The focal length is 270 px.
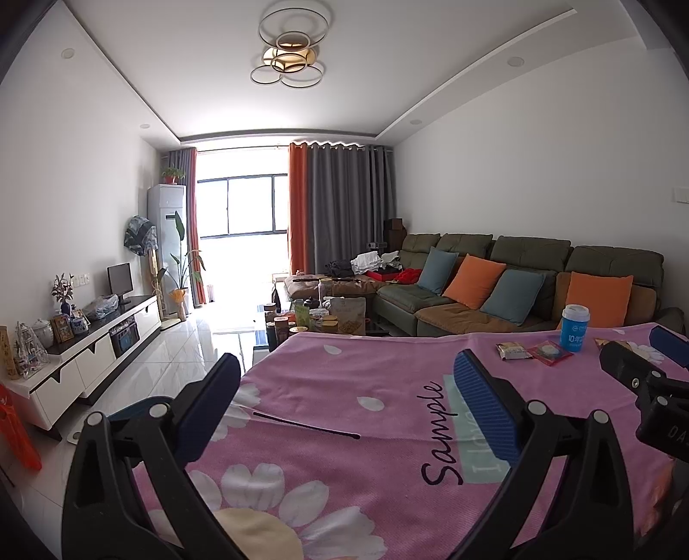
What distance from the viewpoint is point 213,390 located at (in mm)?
79

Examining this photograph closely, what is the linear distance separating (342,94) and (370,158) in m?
1.57

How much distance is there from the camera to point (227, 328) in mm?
2611

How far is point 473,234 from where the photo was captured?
218.7 cm

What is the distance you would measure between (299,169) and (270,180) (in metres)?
0.50

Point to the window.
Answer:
(243, 206)

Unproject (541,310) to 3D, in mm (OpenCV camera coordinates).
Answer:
(1208, 203, 1314)

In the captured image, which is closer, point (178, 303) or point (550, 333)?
point (550, 333)

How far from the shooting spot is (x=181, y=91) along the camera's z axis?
163.4 cm

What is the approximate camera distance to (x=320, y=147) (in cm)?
357.0

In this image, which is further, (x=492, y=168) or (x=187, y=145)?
(x=187, y=145)

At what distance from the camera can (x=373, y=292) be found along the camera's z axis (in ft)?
8.29

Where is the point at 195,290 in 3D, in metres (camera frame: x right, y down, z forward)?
(-2.081, 0.171, 3.205)

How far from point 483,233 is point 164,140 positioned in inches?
154.41

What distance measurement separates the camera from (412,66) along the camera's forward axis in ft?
5.66

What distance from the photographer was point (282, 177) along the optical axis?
3.70m

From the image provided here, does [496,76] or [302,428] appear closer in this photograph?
[302,428]

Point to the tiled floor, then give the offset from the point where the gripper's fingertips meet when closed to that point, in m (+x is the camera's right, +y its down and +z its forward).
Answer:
[190, 344], offset (-1.474, 0.591, 1.986)

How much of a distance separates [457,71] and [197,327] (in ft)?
12.11
